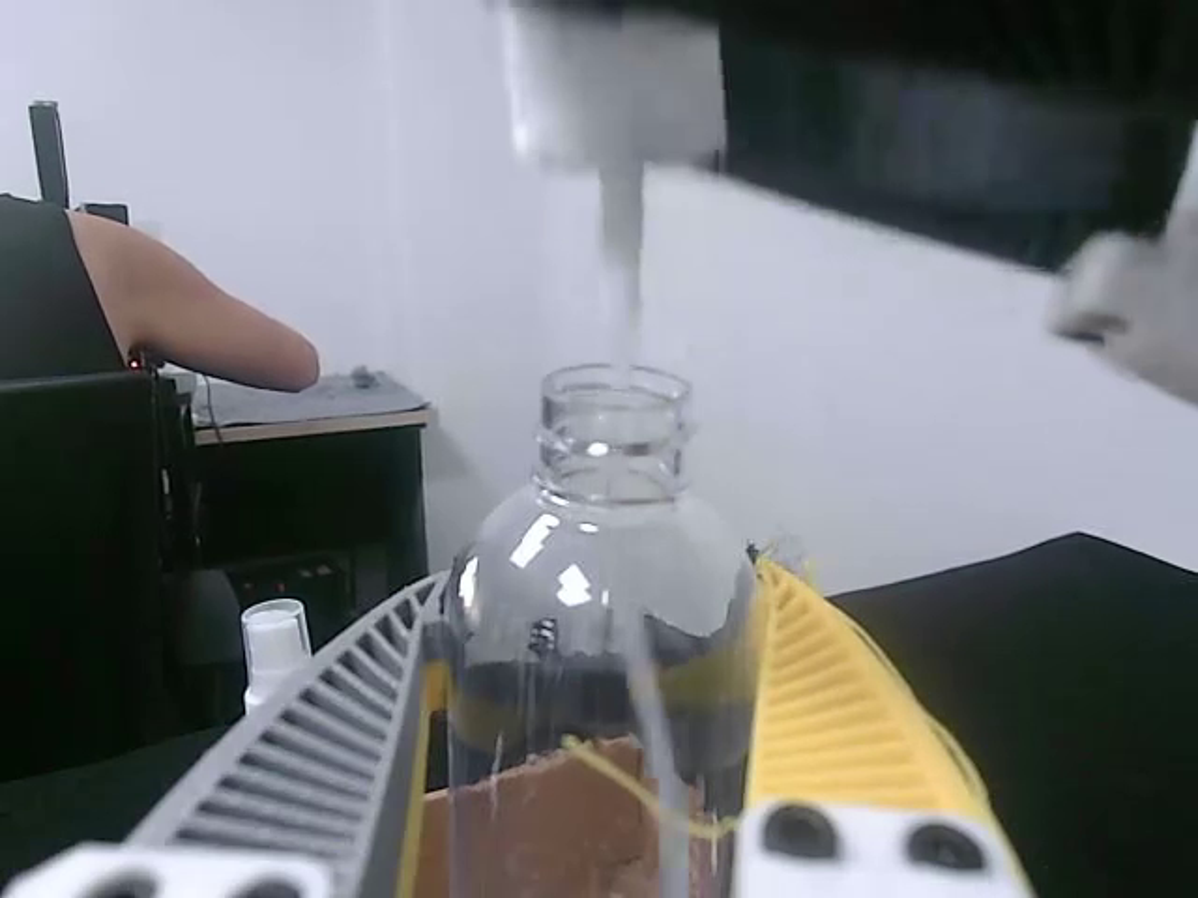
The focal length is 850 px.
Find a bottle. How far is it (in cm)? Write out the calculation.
Position in the image: (601, 597)
Endpoints: (448, 631), (757, 631)
Apparent size = 757 − 448 = 309 px
Actual size ≈ 4.3 cm
Distance from the camera = focal length × actual size / apparent size = 850 × 4.3 / 309 = 11.8 cm
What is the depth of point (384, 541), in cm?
173.5
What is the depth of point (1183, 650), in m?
0.56
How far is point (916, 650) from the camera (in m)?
0.57
